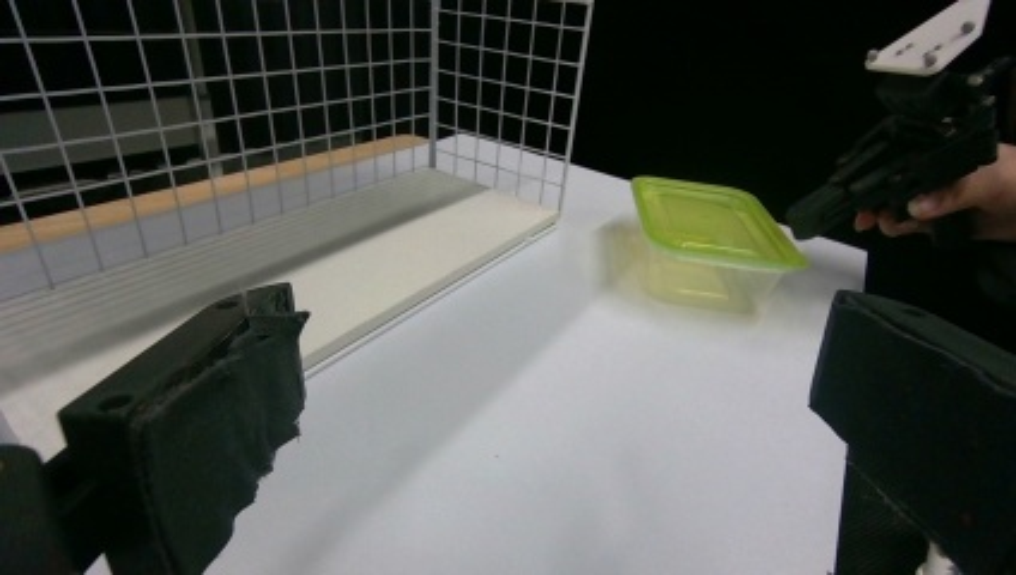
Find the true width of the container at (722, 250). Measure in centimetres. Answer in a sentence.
The container at (722, 250) measures 11.0 centimetres across.
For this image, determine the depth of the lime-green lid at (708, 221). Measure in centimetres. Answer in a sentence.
In this image, the depth of the lime-green lid at (708, 221) is roughly 41.9 centimetres.
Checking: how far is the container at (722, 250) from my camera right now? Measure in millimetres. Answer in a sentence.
The estimated depth of the container at (722, 250) from the camera is 349 millimetres.
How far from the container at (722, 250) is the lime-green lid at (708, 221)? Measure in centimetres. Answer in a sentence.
As the crow flies, the lime-green lid at (708, 221) to the container at (722, 250) is 7.7 centimetres.
